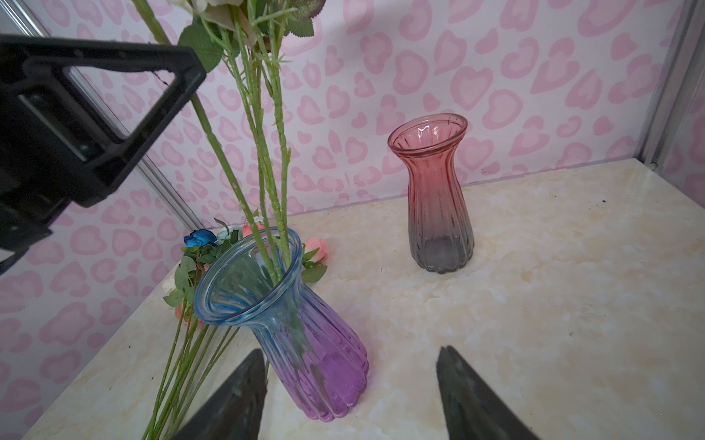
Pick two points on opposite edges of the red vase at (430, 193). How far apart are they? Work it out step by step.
Physical size: about 22.7 cm
Edge pixels: (427, 116), (435, 272)
Size in the image = sqrt((435 - 427)^2 + (272 - 116)^2) = 156 px
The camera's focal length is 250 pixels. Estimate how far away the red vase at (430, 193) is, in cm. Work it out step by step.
Distance = focal length * physical size / size in the image = 250 * 22.7 / 156 = 36.4 cm
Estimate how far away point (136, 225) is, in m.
0.729
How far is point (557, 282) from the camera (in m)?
0.340
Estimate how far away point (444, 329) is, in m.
0.344
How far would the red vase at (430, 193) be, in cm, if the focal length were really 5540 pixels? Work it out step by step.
Distance = focal length * physical size / size in the image = 5540 * 22.7 / 156 = 806.1 cm
